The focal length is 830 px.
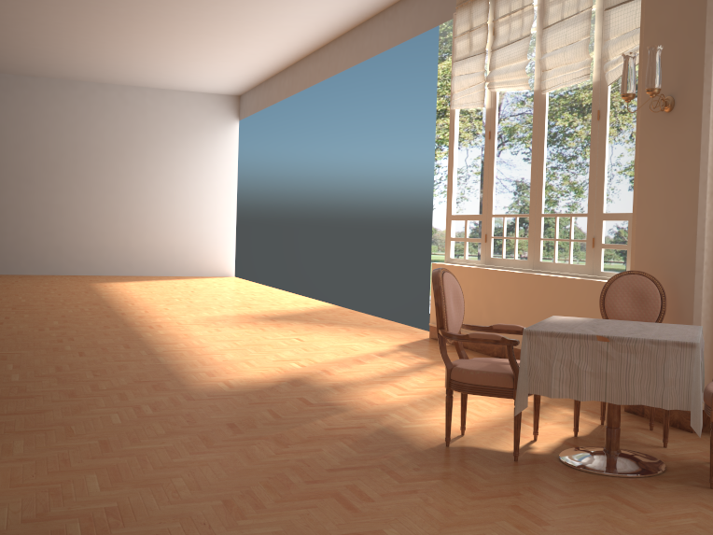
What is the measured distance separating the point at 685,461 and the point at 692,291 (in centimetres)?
109

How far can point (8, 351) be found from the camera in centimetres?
706

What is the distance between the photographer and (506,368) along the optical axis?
4.27 m

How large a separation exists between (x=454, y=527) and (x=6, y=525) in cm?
165

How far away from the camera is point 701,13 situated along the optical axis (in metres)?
4.77

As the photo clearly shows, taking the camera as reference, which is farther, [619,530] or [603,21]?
[603,21]

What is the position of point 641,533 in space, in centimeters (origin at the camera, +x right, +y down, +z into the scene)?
(109, 101, 315)

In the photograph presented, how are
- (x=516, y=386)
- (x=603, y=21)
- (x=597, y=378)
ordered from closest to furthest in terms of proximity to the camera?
(x=597, y=378)
(x=516, y=386)
(x=603, y=21)

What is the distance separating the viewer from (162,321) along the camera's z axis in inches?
376

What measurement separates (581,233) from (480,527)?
3.93 meters

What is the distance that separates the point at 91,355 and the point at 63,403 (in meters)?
1.93

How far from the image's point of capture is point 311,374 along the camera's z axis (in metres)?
6.37

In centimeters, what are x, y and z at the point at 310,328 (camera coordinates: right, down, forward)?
(-52, 68, 936)

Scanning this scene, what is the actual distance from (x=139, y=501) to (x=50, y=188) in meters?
14.8

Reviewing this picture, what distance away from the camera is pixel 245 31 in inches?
480

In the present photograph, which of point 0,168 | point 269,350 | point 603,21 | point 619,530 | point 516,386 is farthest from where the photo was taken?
point 0,168

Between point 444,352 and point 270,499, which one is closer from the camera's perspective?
point 270,499

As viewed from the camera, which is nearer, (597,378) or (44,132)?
(597,378)

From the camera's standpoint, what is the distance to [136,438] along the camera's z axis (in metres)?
4.34

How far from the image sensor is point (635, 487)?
373 cm

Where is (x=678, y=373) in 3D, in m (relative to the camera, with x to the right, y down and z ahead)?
(1.42, 0.47, 3.63)

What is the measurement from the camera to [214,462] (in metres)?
3.94

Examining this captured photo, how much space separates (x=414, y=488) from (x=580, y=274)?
3.50 m
